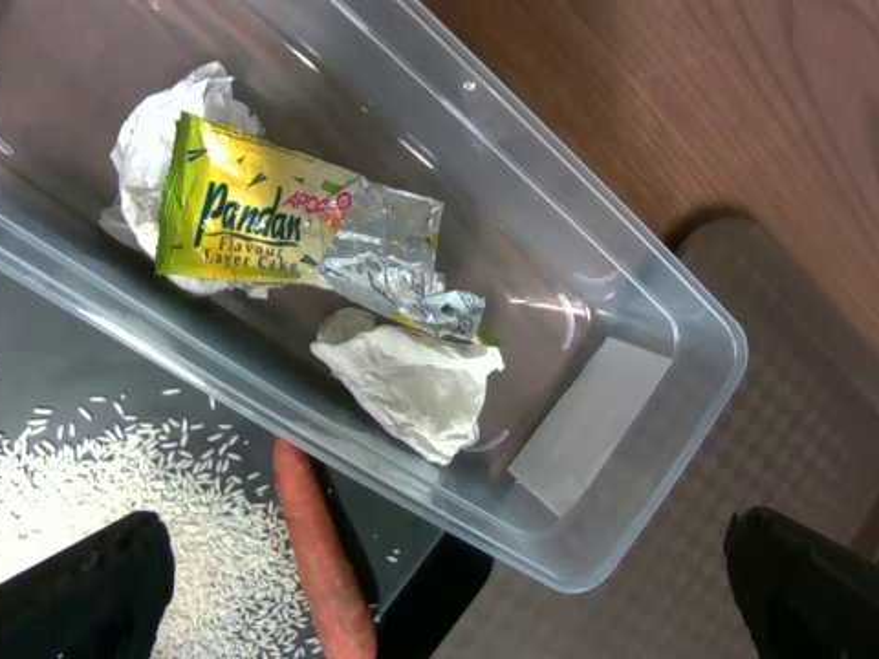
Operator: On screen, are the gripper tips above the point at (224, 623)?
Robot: yes
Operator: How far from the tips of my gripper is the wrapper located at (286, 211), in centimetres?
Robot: 17.0
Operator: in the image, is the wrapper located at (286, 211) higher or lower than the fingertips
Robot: higher
